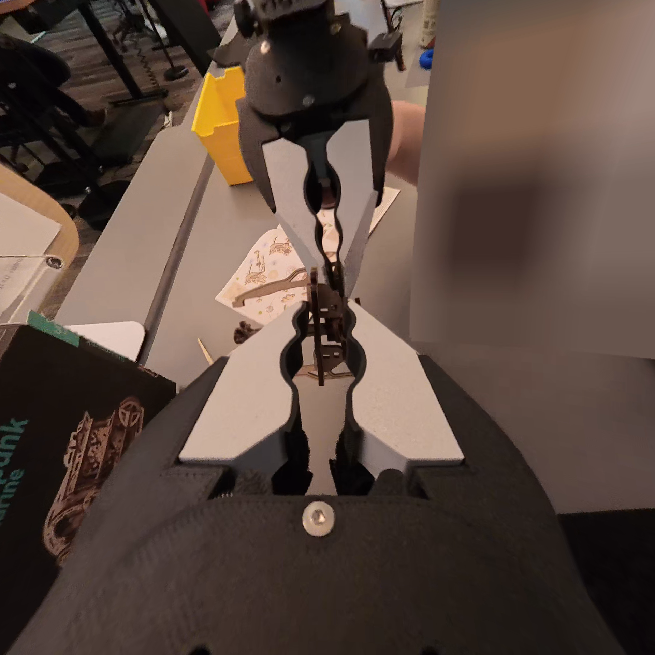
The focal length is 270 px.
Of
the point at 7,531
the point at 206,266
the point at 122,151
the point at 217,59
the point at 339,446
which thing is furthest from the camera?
the point at 122,151

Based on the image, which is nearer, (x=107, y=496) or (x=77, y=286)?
(x=107, y=496)

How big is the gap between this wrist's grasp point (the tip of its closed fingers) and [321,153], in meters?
0.105

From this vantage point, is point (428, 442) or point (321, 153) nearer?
point (428, 442)

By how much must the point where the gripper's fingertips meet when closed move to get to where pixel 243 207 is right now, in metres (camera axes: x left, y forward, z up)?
(0.146, 0.325, 0.193)

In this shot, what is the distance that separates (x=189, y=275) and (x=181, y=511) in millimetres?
423

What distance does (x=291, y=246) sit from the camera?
1.317 feet

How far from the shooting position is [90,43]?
3.583 m

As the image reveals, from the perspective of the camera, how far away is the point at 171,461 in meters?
0.064

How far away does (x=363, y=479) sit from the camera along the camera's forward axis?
25.8 centimetres

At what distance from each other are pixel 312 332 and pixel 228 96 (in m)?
0.644

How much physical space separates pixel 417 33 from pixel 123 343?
1105mm

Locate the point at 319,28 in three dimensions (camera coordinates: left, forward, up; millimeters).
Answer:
(5, 155, 168)

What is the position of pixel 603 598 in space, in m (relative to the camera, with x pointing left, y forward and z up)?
(-0.190, 0.189, -0.186)

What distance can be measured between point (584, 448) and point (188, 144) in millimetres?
831

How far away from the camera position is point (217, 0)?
143.50 inches

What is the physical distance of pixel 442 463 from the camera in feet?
0.207

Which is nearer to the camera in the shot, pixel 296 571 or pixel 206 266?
pixel 296 571

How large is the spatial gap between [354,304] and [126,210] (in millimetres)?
600

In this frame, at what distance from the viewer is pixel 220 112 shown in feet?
1.793

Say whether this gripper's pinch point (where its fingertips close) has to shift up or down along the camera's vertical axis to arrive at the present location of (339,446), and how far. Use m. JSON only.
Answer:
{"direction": "down", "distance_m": 0.133}

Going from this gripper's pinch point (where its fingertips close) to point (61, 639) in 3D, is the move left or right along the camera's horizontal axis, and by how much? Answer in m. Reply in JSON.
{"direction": "left", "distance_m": 0.037}

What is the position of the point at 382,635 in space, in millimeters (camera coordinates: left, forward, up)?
(-8, 38, -43)

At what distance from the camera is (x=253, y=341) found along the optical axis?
103 millimetres

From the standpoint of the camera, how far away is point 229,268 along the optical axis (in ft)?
1.353

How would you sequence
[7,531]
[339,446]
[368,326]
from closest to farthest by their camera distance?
1. [368,326]
2. [7,531]
3. [339,446]

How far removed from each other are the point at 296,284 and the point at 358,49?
0.777 ft
